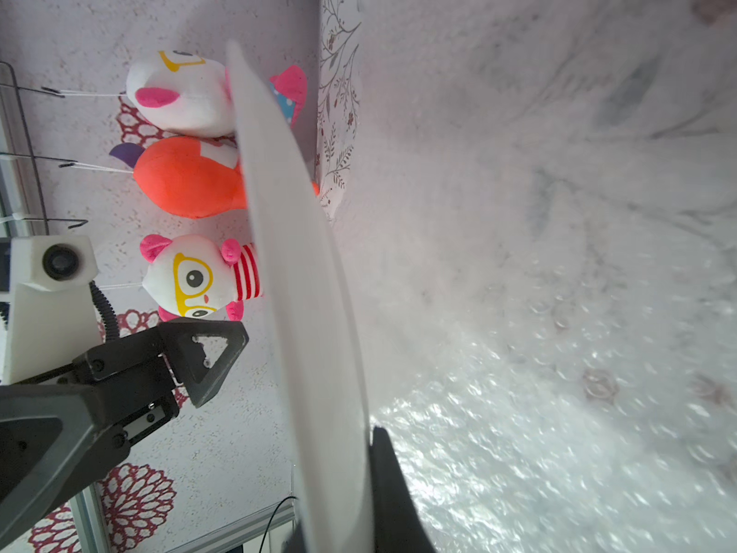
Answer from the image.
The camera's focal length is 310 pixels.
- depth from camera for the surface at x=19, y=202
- 0.352 m
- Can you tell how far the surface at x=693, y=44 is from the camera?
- 0.119 m
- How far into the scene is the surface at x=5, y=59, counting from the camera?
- 0.329 m
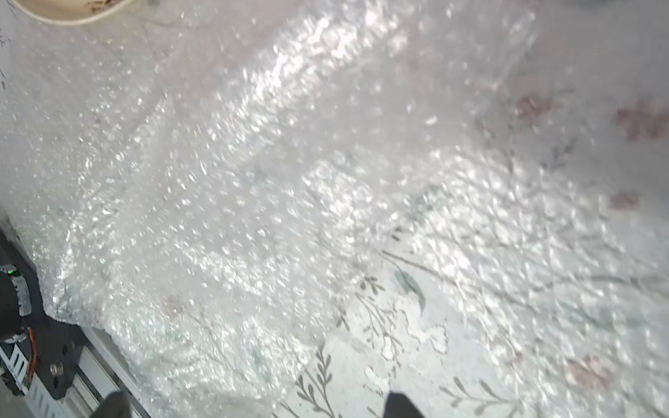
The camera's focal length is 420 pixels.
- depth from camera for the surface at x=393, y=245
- 0.224 m
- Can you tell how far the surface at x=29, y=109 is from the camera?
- 0.348 m
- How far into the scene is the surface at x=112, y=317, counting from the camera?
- 0.314 m
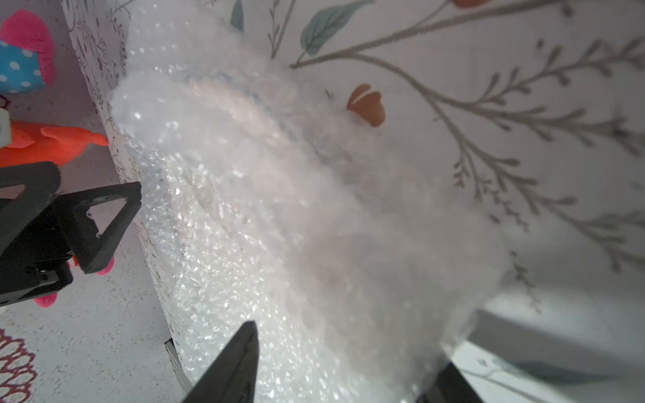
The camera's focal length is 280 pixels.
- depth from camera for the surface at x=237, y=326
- 0.179 m
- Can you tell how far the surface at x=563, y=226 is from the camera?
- 0.064 m
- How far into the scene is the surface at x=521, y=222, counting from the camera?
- 0.070 m
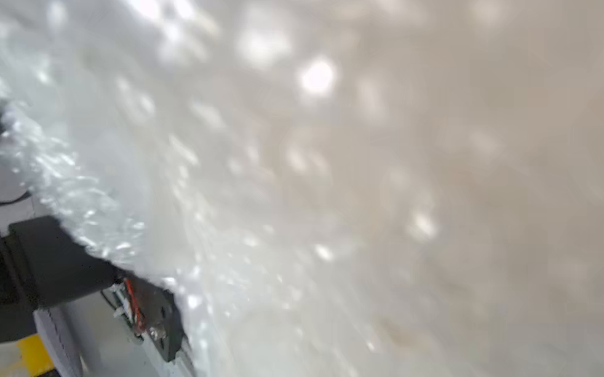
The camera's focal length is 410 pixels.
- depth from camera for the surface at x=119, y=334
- 0.428 m
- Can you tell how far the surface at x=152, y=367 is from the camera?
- 0.367 m
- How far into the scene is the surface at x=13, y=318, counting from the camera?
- 0.273 m
